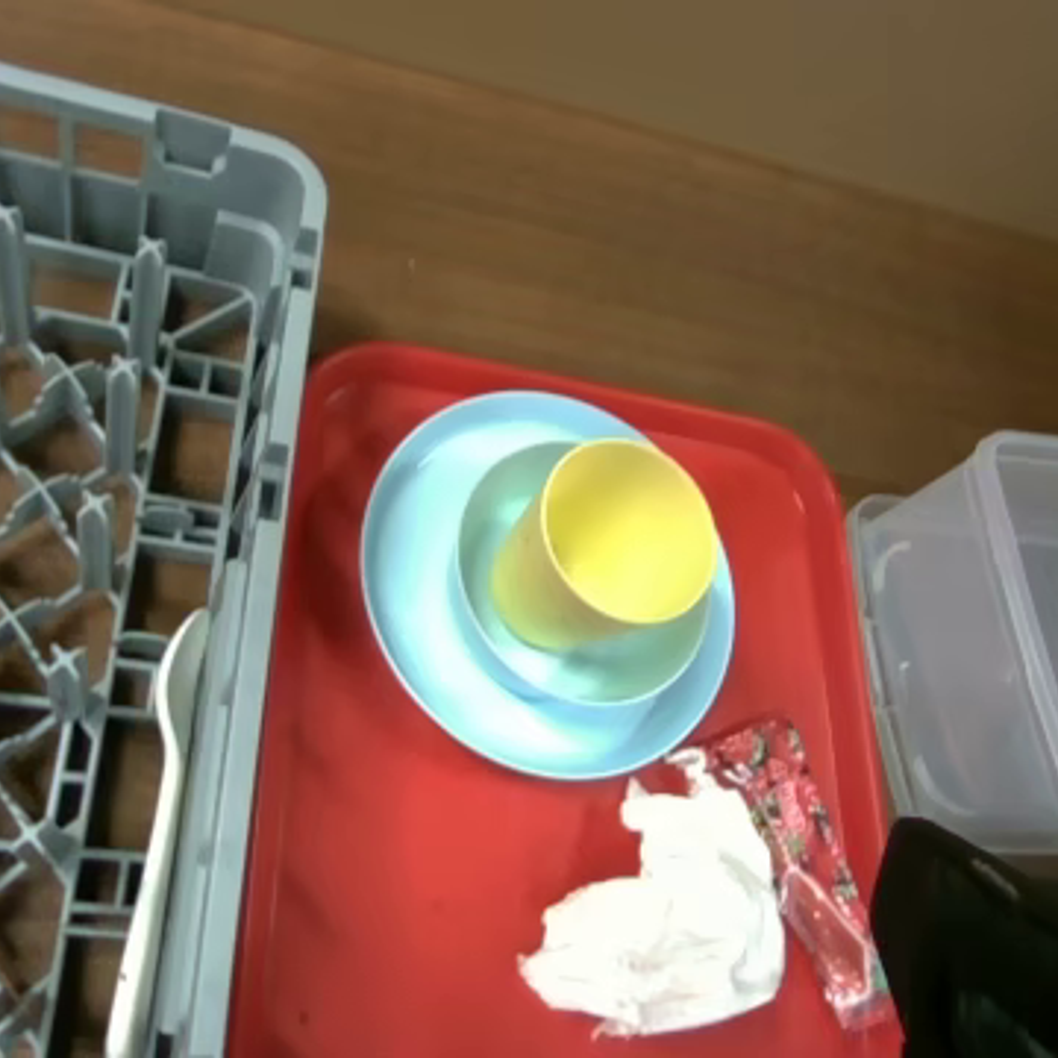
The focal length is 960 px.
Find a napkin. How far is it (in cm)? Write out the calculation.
Pixel: (656, 959)
Opposite edges: (546, 926), (771, 885)
Size in the image = √((771 - 546)² + (926 - 885)²) = 229 px
True size ≈ 9.6 cm
Depth = focal length · true size / size in the image = 960 · 9.6 / 229 = 40.2 cm
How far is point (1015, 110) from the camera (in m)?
0.58
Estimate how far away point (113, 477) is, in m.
0.40
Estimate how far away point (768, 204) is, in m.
0.61
